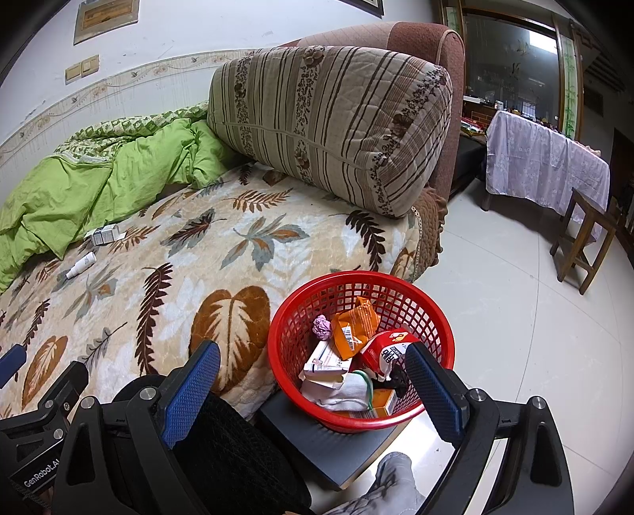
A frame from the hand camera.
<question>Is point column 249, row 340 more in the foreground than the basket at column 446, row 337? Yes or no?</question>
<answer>No.</answer>
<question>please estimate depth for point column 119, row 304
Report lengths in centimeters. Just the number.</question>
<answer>30</answer>
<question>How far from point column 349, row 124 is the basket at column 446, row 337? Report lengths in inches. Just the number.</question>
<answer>15</answer>
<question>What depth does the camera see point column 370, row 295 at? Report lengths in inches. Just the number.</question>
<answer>13</answer>
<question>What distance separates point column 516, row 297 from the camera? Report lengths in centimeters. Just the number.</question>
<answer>81</answer>
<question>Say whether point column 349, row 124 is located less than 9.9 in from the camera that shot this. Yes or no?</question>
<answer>No.</answer>
